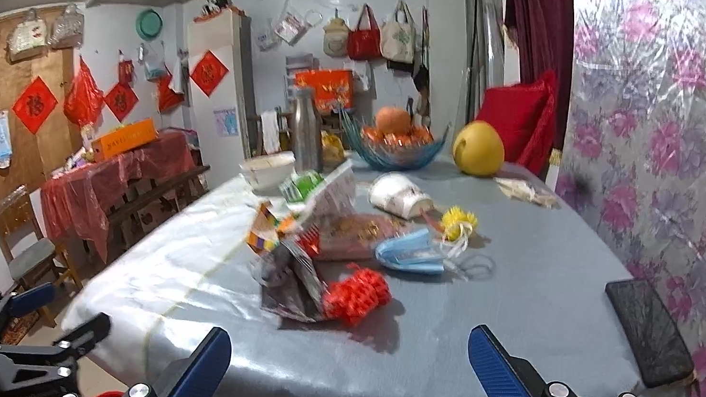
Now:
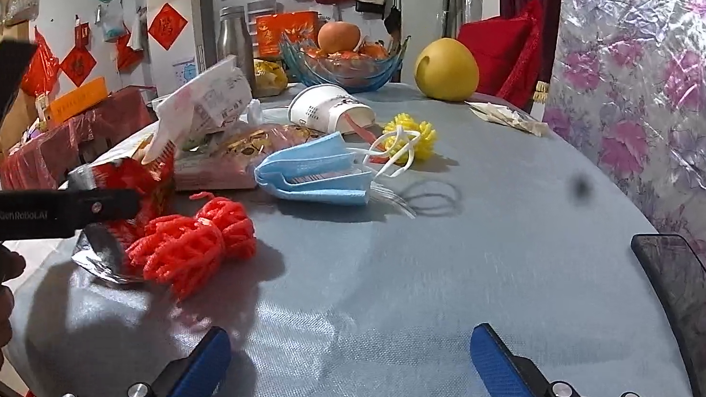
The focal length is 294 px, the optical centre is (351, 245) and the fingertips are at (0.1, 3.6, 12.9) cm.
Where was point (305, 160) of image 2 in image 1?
[407, 246]
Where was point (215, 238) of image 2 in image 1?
[374, 293]
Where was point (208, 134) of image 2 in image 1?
[322, 215]
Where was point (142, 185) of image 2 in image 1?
[310, 256]
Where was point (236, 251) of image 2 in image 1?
[379, 300]
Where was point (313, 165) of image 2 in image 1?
[413, 250]
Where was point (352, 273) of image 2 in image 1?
[440, 311]
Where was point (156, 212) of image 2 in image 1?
[316, 273]
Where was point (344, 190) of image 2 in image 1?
[430, 265]
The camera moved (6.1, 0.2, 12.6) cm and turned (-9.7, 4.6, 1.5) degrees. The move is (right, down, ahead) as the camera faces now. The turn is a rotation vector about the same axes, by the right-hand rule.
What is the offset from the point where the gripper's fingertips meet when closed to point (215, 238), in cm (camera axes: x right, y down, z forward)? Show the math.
In image 1: (374, 293)
Lens distortion: too large to triangulate
Estimated depth ≈ 12.2 cm
Right of the camera ≈ -6.1 cm
Down from the camera ≈ -0.3 cm
Offset = (right, down, depth) - fingertips = (-6.1, -0.3, 12.2) - (0.1, 3.6, 12.9) = (-6.2, -3.9, -0.7) cm
Between the fingers? no
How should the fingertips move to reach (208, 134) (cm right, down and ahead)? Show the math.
In image 1: (322, 215)
Lens distortion: too large to triangulate
Estimated depth ≈ 20.0 cm
Right of the camera ≈ -11.3 cm
Down from the camera ≈ -8.7 cm
Offset = (right, down, depth) - fingertips = (-11.3, -8.7, 20.0) - (0.1, 3.6, 12.9) = (-11.4, -12.3, 7.1) cm
Between the fingers? no
